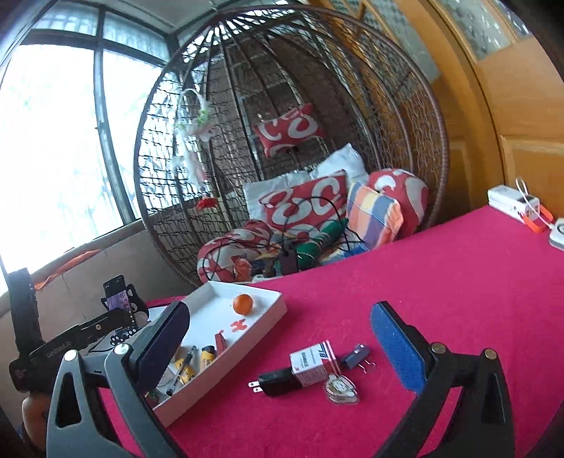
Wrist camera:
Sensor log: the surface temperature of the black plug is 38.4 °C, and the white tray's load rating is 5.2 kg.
If I'm looking through this camera, how far away is the red-and-white box near (x=314, y=363)? Tell me briefly.
Approximately 0.203 m.
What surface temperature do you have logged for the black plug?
The black plug's logged surface temperature is 38.4 °C.
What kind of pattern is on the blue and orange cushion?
It has a pattern of stripes.
Relative to point (x=267, y=367), how far back does point (x=422, y=255) sit? Tell me briefly.
Approximately 0.079 m.
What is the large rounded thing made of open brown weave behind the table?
It is a wicker egg-shaped chair.
Can you tell how far the spot near (x=356, y=354) is from the camera? Answer in a sentence.
It's about 0.208 m away.
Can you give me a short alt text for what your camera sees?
Robot grippers reach over a bright pink surface holding a tray and small items, with a cushion-filled seat by a window behind.
